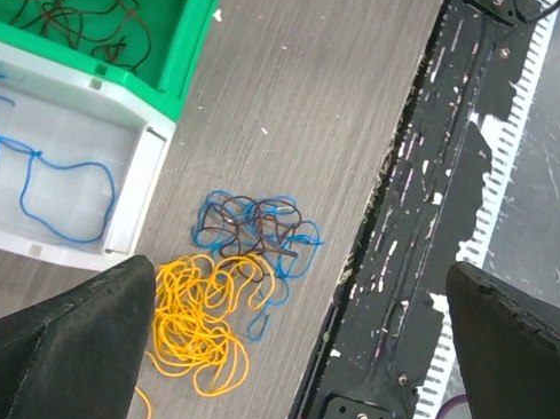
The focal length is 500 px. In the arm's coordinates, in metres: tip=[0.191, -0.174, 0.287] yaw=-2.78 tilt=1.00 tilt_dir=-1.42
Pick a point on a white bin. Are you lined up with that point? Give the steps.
White bin: at (79, 118)
Spot straight below the gripper: (201, 258)
Offset right in the image ≈ -0.096 m
Offset up in the image ≈ 0.108 m
Image right, in the arm's axes = (cos(yaw), sin(yaw)) = (cos(-2.78), sin(-2.78)) = (-0.935, -0.354)
Image up, in the arm's axes = (-sin(yaw), cos(yaw)) = (0.354, -0.935)
Move = offset right × image right + offset up × image up = -0.096 × (-0.935, -0.354) + 0.108 × (0.354, -0.935) = (0.128, -0.067) m
Goal = tip + move = (0.191, -0.174) + (0.128, -0.067) = (0.319, -0.241) m
Distance to move = √(0.128² + (-0.067)²) = 0.144 m
Lined up (within 0.02 m)? 0.144 ≥ 0.02, so no
